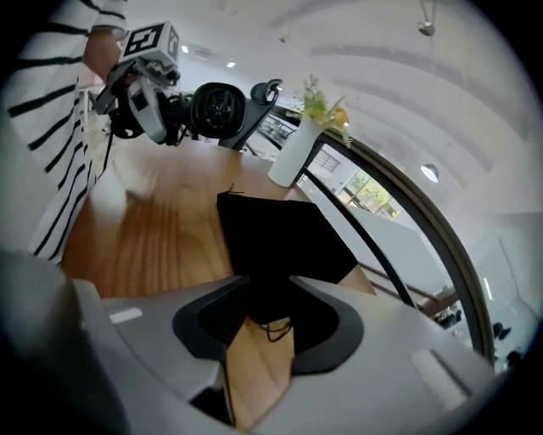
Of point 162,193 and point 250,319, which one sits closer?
point 250,319

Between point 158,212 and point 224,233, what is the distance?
0.379 feet

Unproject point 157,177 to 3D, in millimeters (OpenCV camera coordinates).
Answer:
(-233, -77, 210)

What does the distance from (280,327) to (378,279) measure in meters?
1.907

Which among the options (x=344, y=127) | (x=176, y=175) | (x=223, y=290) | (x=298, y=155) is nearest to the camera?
(x=223, y=290)

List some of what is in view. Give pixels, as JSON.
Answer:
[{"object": "dryer", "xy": [219, 107]}]

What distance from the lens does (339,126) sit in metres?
0.288

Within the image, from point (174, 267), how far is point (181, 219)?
3.15 inches

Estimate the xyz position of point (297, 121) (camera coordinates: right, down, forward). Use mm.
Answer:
(154, -519, 623)

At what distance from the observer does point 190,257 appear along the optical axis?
0.155 metres

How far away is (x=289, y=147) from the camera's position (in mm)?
396

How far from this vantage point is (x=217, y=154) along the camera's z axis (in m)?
0.407

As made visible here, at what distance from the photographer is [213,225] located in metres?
0.211

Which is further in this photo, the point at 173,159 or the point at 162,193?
the point at 173,159

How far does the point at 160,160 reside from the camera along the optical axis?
0.808 ft

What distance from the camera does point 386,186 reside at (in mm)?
348

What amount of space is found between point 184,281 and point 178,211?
11.8cm

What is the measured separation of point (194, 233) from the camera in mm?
183
